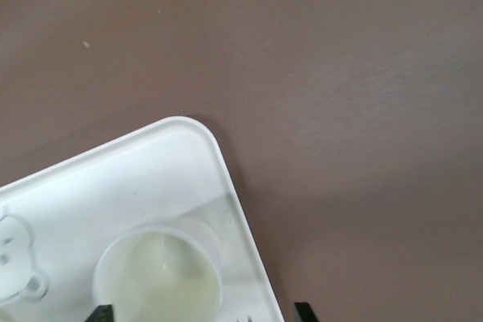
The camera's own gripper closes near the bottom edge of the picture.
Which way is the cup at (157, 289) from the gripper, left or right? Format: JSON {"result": "left"}
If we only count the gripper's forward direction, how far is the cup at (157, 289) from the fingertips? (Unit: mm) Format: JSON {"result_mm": 89}
